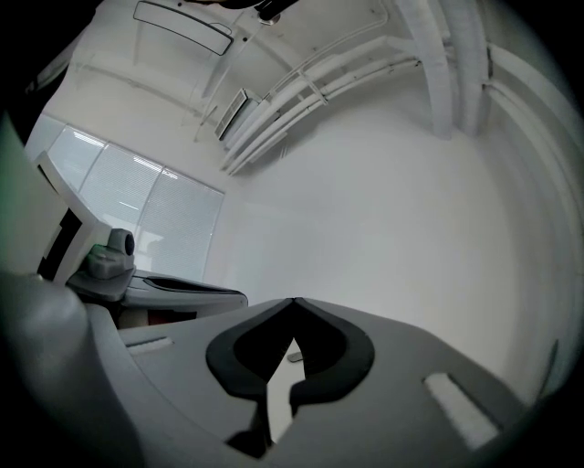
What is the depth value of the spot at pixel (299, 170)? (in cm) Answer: Its depth is about 144cm.
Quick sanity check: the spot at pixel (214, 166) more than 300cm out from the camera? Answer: no
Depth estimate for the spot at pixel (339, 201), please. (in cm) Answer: Around 98cm.
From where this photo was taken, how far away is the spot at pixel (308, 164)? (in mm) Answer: Approximately 1356mm.
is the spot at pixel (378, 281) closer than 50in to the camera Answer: yes
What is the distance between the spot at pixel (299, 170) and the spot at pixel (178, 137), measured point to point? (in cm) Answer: Roughly 226cm.
